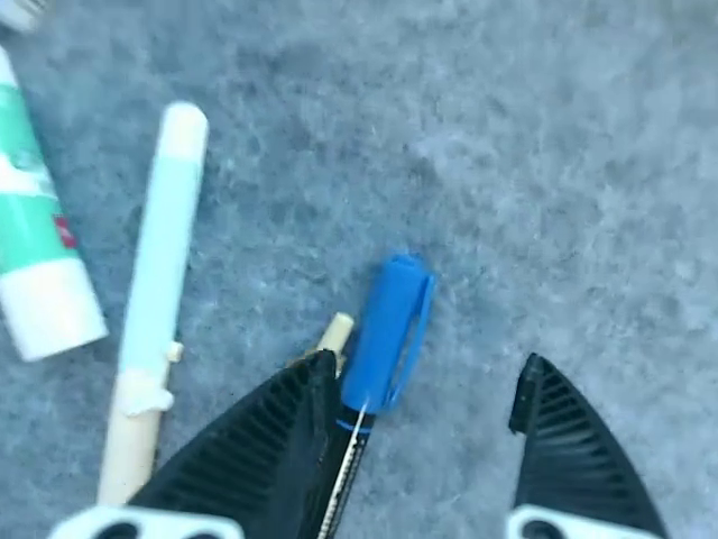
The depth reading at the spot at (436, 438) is 13.8 centimetres.
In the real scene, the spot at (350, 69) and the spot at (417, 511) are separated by 12.2 centimetres, point to point.
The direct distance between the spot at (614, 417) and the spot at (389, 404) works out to 6.1 centimetres.
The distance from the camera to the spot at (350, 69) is 13.7 centimetres.
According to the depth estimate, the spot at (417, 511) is 13.9 centimetres from the camera.
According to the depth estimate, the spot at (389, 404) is 13.4 centimetres from the camera.
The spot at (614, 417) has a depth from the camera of 13.7 centimetres.
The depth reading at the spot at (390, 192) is 13.7 centimetres.
